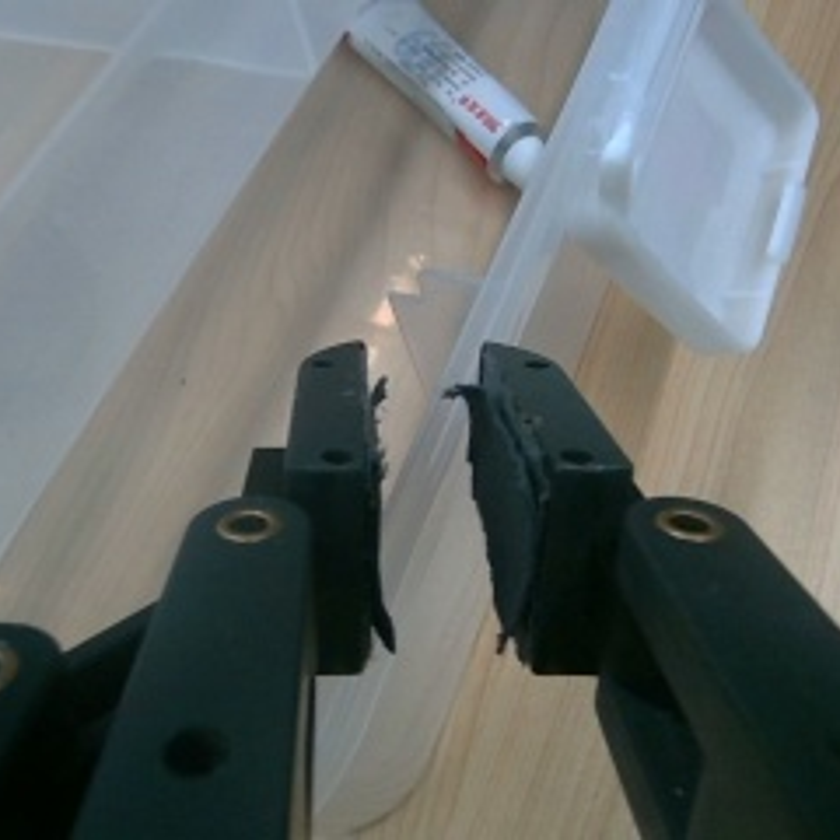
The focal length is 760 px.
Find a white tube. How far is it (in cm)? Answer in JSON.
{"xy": [407, 43], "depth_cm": 27.0}
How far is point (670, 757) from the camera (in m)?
0.07
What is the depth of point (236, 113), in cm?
30.0
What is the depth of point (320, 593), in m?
0.09
